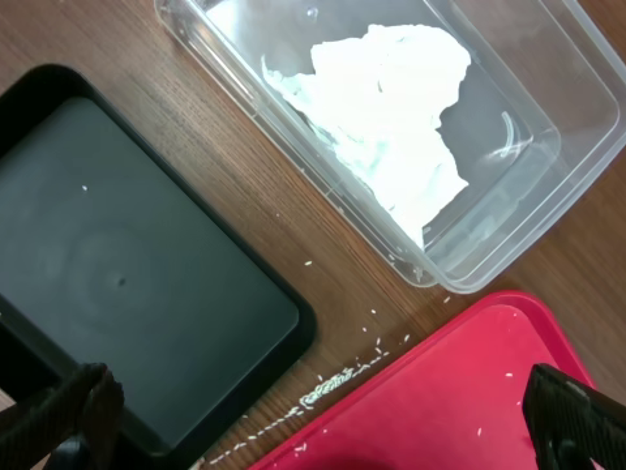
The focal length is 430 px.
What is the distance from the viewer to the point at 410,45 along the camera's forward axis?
334 millimetres

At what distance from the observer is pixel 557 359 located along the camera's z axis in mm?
370

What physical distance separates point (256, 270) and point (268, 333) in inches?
2.02

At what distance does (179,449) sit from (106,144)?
9.57 inches

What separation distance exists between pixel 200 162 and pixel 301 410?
8.54 inches

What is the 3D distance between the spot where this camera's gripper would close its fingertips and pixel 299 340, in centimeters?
25.3

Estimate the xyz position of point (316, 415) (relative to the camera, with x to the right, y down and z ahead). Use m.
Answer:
(0.003, 0.150, 0.350)

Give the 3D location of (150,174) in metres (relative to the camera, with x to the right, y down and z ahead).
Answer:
(-0.125, -0.047, 0.328)

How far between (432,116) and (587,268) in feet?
0.66

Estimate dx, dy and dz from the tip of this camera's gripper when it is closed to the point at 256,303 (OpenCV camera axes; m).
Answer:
(-0.047, 0.021, 0.245)

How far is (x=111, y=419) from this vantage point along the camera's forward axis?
0.306 ft

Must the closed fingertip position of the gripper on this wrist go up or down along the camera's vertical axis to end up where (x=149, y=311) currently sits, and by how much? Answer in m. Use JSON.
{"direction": "down", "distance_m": 0.025}

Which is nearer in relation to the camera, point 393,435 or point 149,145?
point 149,145

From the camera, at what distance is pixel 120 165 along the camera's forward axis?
32.5 centimetres

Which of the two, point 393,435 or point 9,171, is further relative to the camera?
point 393,435

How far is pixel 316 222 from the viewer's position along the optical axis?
1.136 feet

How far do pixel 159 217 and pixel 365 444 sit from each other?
0.825ft

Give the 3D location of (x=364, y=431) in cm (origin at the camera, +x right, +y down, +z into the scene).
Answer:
(4.3, 16.5, 35.3)

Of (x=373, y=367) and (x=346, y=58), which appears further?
(x=373, y=367)

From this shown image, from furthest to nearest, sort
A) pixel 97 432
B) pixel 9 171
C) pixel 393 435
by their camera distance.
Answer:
pixel 393 435 > pixel 9 171 > pixel 97 432

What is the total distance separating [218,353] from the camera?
0.34 meters

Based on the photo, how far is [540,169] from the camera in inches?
14.05

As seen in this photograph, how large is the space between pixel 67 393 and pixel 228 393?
279 mm

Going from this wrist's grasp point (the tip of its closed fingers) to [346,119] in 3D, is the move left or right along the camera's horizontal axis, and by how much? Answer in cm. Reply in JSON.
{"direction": "right", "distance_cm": 2.4}

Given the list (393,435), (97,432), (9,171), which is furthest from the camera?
(393,435)

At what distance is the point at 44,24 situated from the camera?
1.046 feet

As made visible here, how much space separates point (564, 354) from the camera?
364 mm
